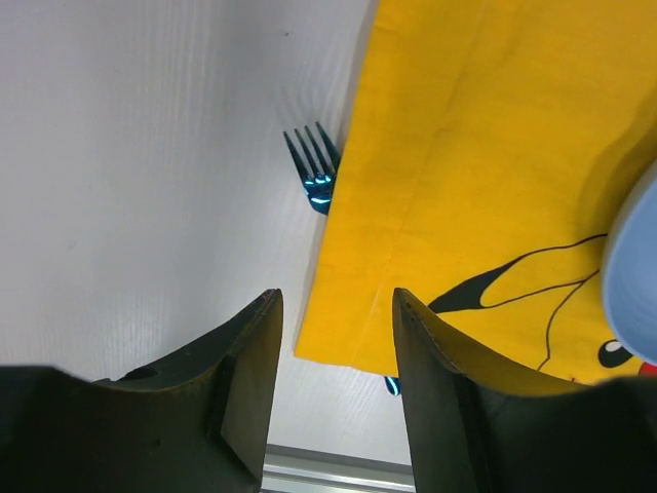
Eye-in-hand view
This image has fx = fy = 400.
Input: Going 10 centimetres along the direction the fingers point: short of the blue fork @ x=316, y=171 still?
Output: No.
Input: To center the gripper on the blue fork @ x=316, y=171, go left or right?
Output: Left.
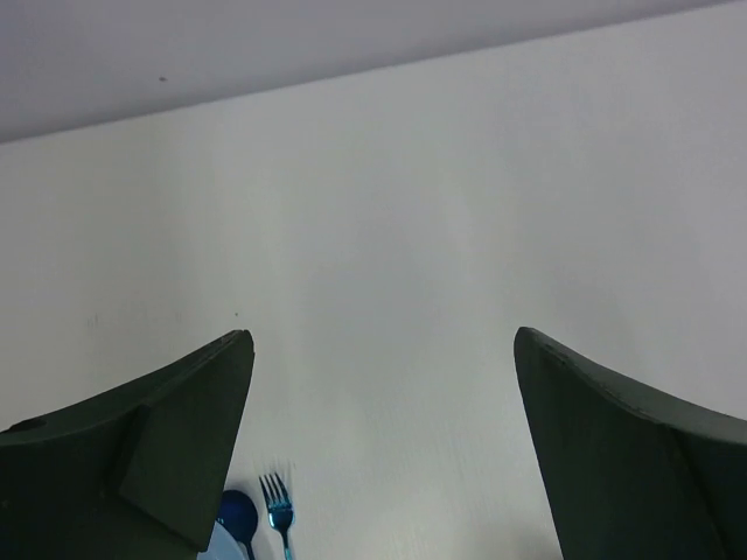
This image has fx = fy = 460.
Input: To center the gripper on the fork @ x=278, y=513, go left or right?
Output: Left.
